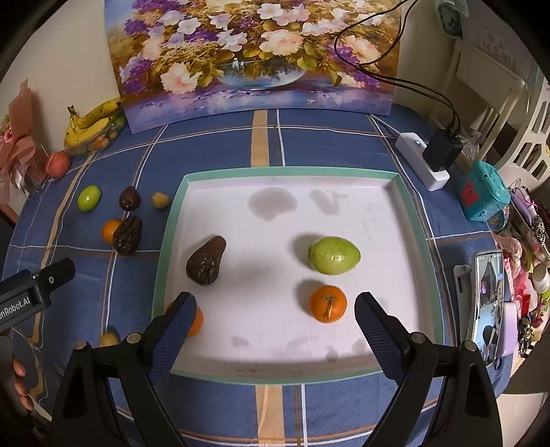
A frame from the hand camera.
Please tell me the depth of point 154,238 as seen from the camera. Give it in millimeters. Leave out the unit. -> 241
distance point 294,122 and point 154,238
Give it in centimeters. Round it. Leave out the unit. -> 30
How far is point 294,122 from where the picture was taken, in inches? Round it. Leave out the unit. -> 13
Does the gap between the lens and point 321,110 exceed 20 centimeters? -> yes
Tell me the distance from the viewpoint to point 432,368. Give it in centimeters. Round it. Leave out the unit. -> 5
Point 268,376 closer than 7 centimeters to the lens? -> no
